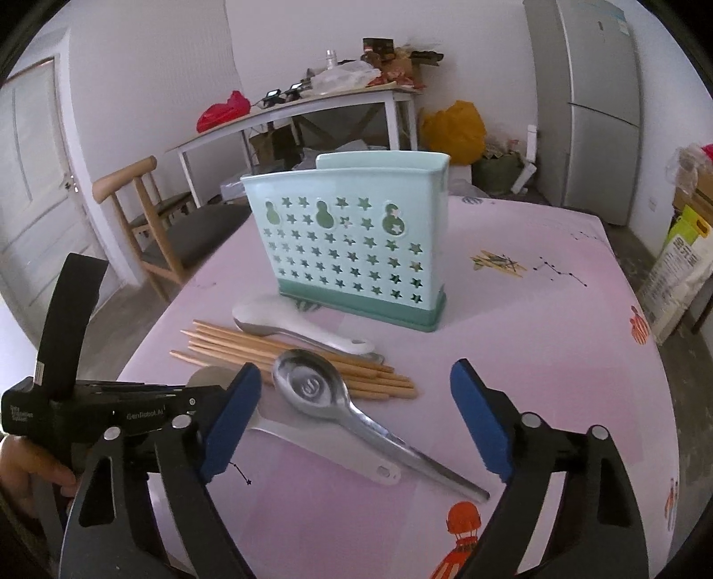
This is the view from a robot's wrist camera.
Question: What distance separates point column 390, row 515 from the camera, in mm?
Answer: About 128 mm

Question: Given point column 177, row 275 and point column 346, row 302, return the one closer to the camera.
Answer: Point column 346, row 302

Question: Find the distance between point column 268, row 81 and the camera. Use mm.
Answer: About 1818 mm

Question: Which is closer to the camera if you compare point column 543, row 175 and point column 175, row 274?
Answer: Point column 175, row 274

